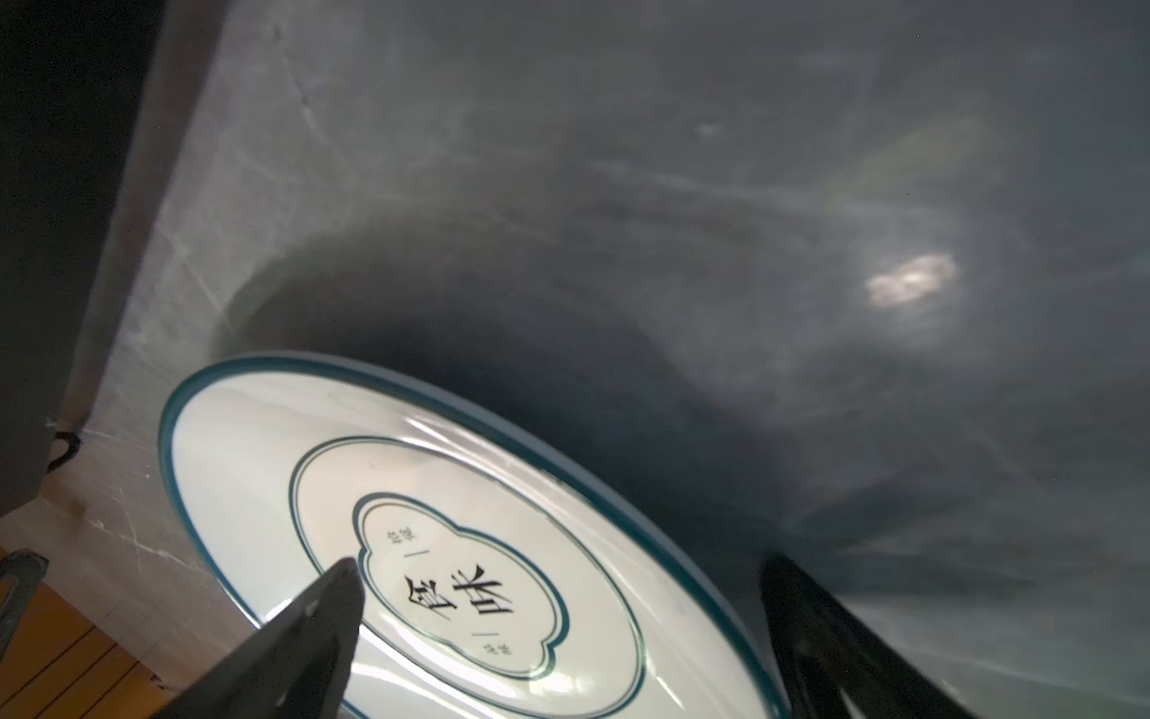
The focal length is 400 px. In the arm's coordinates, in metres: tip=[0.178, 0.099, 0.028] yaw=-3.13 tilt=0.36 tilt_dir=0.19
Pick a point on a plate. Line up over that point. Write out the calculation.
Plate: pixel (536, 607)
Where the gripper would land: (569, 544)
Error right in the image ≈ -0.011 m
Error up in the image ≈ -0.038 m
Image right, in the arm's axes = (cos(yaw), sin(yaw)) = (cos(-3.13), sin(-3.13)) = (-1.000, -0.012)
Image up, in the arm's axes = (-sin(yaw), cos(yaw)) = (0.012, -1.000)
Move = error right × image right + error up × image up = -0.011 × (-1.000, -0.012) + (-0.038) × (0.012, -1.000) = (0.011, 0.038) m
Goal = tip + move = (0.178, 0.099) + (0.011, 0.038) = (0.189, 0.137) m
Distance to move = √(0.011² + 0.038²) = 0.040 m
Lined up already (within 0.02 m)? 0.040 ≥ 0.02, so no
